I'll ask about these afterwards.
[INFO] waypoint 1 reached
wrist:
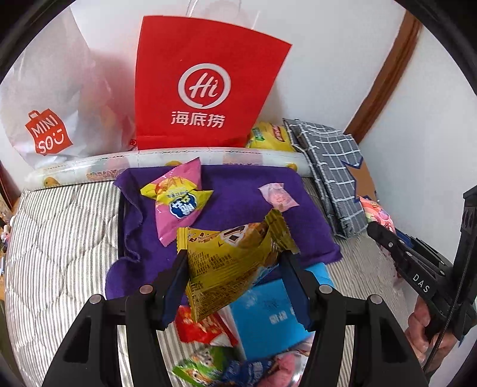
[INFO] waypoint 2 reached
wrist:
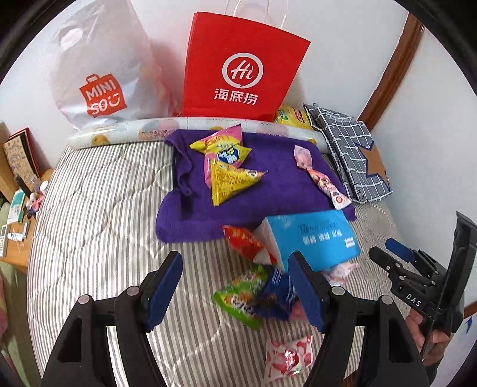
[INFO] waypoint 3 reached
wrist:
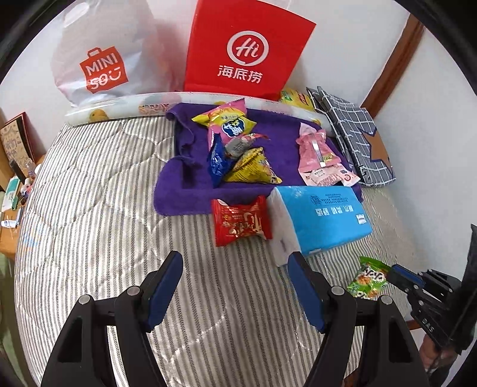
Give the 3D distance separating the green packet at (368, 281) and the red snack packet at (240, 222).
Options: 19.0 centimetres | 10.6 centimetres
19.0 centimetres
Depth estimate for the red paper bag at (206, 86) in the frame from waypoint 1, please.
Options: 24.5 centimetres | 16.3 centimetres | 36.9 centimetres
24.5 centimetres
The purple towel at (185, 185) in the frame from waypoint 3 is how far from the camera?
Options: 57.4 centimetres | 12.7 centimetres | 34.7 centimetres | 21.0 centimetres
21.0 centimetres
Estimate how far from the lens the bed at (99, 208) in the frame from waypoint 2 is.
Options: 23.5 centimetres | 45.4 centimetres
23.5 centimetres
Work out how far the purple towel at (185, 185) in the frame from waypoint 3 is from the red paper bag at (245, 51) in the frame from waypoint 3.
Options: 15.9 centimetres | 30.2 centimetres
30.2 centimetres
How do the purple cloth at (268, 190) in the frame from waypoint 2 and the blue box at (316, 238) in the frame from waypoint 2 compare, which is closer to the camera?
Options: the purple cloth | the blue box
the blue box
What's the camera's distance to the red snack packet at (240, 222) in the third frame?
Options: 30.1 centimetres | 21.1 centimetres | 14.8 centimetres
21.1 centimetres
